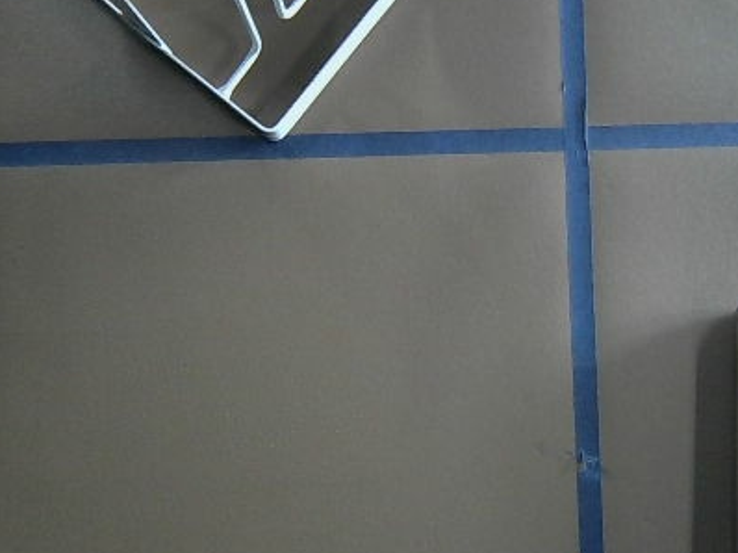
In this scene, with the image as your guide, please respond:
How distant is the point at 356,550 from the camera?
340mm

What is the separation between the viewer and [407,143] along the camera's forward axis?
35.7 cm

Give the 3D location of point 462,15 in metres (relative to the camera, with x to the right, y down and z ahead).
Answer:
(0.039, -0.106, 0.361)

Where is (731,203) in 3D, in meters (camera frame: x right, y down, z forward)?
(0.149, -0.030, 0.347)

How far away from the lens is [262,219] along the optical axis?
35.6 centimetres

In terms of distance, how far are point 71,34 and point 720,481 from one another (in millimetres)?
318

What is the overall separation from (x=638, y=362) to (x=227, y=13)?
21.8cm

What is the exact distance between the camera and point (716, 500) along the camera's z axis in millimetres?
335

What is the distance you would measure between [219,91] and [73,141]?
63mm

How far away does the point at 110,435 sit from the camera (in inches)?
13.74

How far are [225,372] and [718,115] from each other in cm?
22.7

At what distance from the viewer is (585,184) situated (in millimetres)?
351

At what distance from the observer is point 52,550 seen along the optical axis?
0.345 metres

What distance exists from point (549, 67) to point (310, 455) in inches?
7.30

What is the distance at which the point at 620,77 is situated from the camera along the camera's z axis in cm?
35.5

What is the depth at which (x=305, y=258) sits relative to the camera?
1.159 feet

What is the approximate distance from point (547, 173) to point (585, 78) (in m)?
0.042

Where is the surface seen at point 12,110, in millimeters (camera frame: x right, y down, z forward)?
(-142, -66, 364)
